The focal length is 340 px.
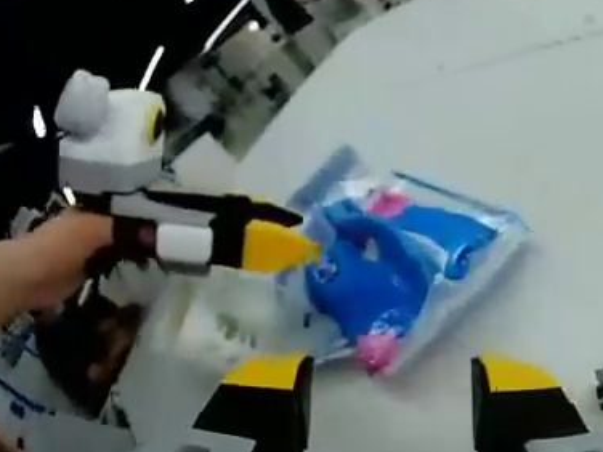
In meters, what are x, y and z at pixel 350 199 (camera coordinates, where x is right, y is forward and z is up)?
(0.034, 0.234, 0.018)

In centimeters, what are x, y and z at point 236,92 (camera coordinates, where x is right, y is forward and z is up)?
(-112.1, 509.5, 208.4)

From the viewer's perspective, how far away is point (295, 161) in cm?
50.5

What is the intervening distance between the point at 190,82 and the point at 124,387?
543.6 cm

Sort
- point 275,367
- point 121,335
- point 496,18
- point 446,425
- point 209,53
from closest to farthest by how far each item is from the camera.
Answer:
point 275,367 → point 446,425 → point 496,18 → point 121,335 → point 209,53

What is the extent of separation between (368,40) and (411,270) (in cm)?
75.1

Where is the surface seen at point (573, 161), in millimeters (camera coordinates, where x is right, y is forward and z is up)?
(168, 160, 39)

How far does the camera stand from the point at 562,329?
11.8 cm

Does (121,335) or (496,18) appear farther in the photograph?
(121,335)

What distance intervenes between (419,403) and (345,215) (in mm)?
126

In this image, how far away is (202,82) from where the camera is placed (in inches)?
199.07

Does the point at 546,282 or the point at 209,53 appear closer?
the point at 546,282

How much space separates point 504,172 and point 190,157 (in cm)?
207.4

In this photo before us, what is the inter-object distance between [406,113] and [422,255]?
0.250 m

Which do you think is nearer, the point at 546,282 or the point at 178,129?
the point at 546,282

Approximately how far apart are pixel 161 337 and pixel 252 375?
0.653 ft

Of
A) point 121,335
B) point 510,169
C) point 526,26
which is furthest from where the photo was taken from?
point 121,335

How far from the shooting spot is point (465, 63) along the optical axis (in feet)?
1.093

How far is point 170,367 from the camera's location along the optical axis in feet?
1.321

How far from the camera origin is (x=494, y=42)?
1.037 feet

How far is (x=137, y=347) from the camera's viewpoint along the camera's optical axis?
1.854 ft

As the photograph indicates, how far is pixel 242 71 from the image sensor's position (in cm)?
493.7

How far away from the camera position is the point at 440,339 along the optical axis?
0.168m
